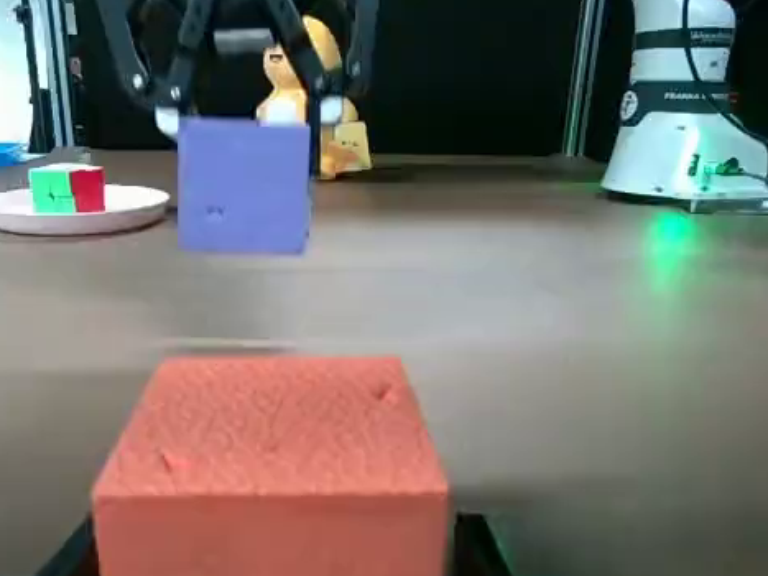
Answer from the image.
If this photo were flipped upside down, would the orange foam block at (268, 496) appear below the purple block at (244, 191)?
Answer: no
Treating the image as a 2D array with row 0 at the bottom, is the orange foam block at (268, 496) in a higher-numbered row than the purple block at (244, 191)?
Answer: no
